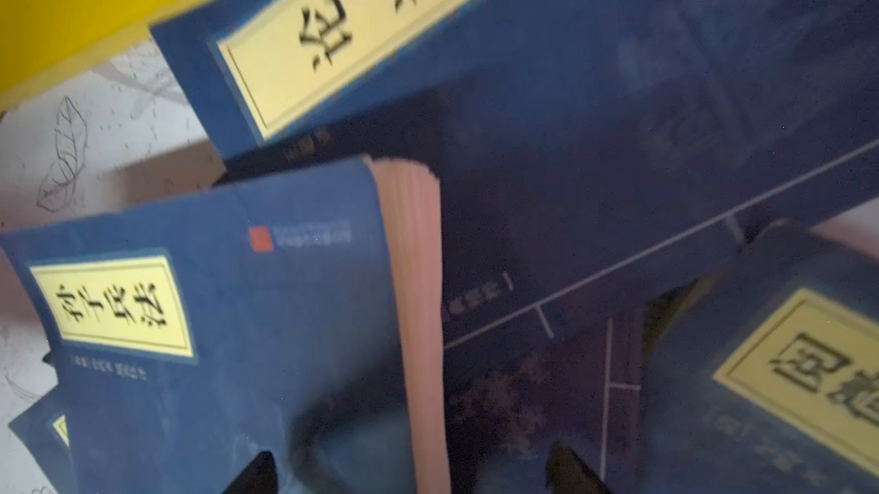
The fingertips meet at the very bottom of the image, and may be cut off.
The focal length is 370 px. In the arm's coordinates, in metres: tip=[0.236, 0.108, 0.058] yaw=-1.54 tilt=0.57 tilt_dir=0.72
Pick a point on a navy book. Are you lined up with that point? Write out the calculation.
Navy book: at (240, 311)
Spot straight below the gripper: (408, 472)
Error right in the image: about -0.044 m
Error up in the image: about 0.037 m
Image right, in the arm's axes = (cos(yaw), sin(yaw)) = (cos(-1.54), sin(-1.54)) = (0.031, -1.000)
Image up, in the arm's axes = (-sin(yaw), cos(yaw)) = (1.000, 0.031)
Move = error right * image right + error up * image up = -0.044 * (0.031, -1.000) + 0.037 * (1.000, 0.031) = (0.036, 0.045) m
Target = tip + move = (0.236, 0.108) + (0.036, 0.045) = (0.272, 0.153) m
Length of the move = sqrt(0.036^2 + 0.045^2) = 0.058 m
Lined up (within 0.02 m)? 0.058 >= 0.02, so no
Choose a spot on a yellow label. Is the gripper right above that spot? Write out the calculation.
Yellow label: at (832, 371)
Spot straight below the gripper: (408, 472)
Error right in the image: about 0.096 m
Error up in the image: about 0.026 m
Image right, in the arm's axes = (cos(yaw), sin(yaw)) = (cos(-1.54), sin(-1.54)) = (0.031, -1.000)
Image up, in the arm's axes = (-sin(yaw), cos(yaw)) = (1.000, 0.031)
Move = error right * image right + error up * image up = 0.096 * (0.031, -1.000) + 0.026 * (1.000, 0.031) = (0.029, -0.095) m
Target = tip + move = (0.236, 0.108) + (0.029, -0.095) = (0.265, 0.013) m
Length of the move = sqrt(0.029^2 + (-0.095)^2) = 0.099 m
Lined up (within 0.02 m)? 0.099 >= 0.02, so no
